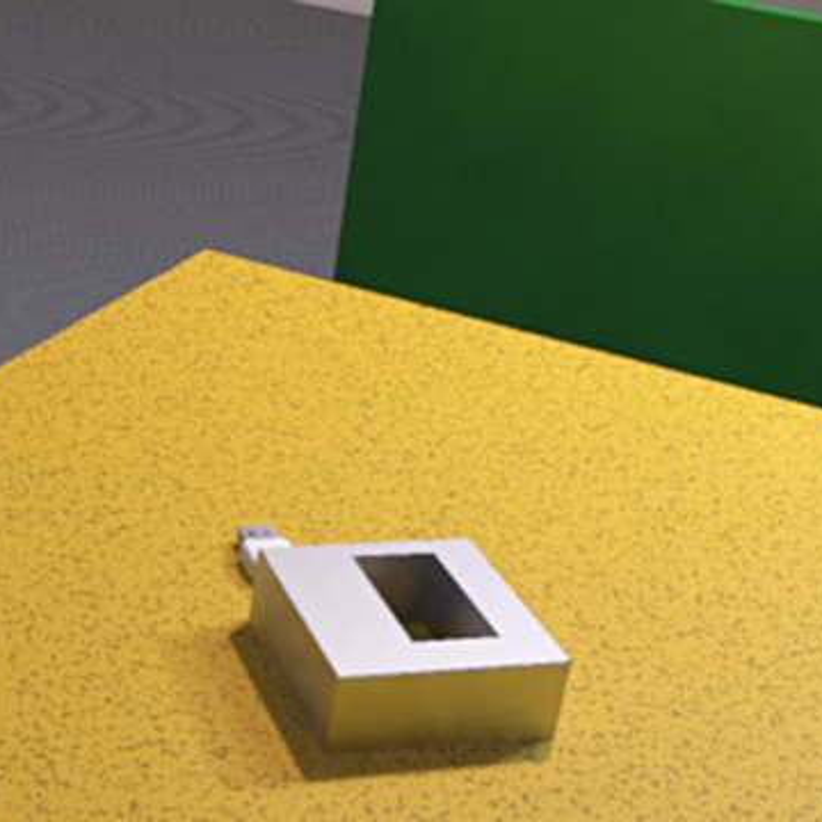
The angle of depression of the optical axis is 23°.
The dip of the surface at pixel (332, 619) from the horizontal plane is 0°.
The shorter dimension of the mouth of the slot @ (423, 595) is 3cm.
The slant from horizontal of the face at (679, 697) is 0°.
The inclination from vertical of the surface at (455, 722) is 0°.
